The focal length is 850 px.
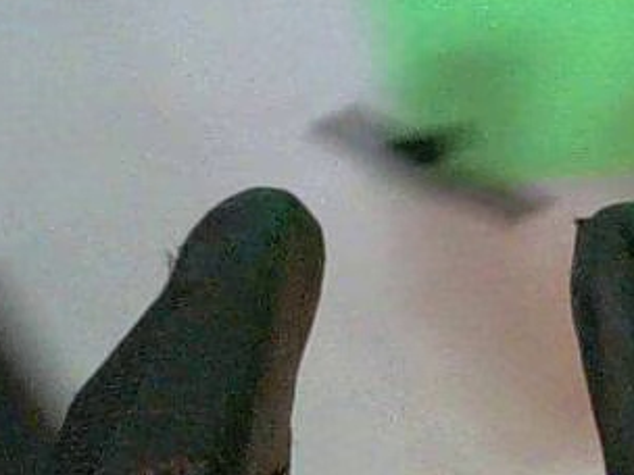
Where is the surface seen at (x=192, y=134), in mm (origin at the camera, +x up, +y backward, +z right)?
(57, -471, -68)

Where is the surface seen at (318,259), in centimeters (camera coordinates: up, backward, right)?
(-0.2, -10.1, 0.0)

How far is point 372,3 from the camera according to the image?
39.4 centimetres

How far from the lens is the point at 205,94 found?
17.74 inches

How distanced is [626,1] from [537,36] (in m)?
0.043

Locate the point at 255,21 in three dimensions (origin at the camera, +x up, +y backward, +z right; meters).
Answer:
(0.106, -0.415, -0.030)

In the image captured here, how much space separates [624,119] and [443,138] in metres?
0.091

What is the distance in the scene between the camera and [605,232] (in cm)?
9.1

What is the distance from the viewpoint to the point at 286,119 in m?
0.450

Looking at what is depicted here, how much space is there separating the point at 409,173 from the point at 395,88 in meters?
0.053

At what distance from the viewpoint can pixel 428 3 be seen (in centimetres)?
38.6

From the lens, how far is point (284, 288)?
80 mm

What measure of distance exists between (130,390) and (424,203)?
1.327 feet

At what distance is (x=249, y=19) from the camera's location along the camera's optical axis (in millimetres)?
415

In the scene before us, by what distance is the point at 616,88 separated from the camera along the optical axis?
39.2 cm

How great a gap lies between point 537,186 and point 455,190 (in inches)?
1.70

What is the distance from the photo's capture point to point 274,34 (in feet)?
1.370
